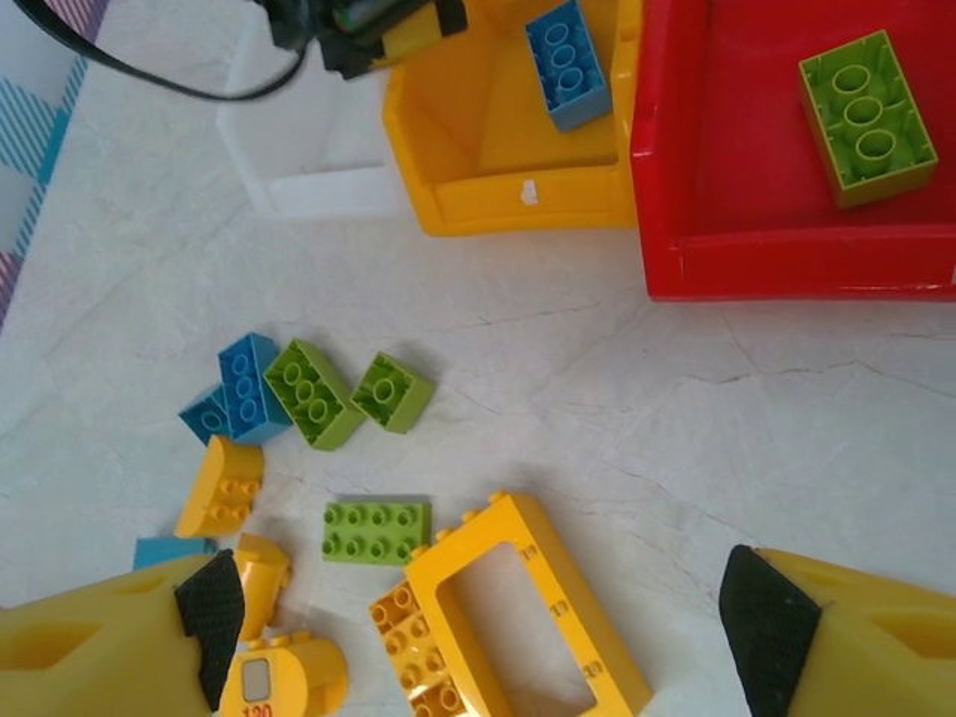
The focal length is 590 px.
For someone standing behind the camera and looking the same way, is the green brick @ 874,145 to their left or right?
Options: right | left
right
Hand placement for shoving the green brick @ 874,145 toward the gripper: left or right side of it, from the camera's view?
Options: left | right
right
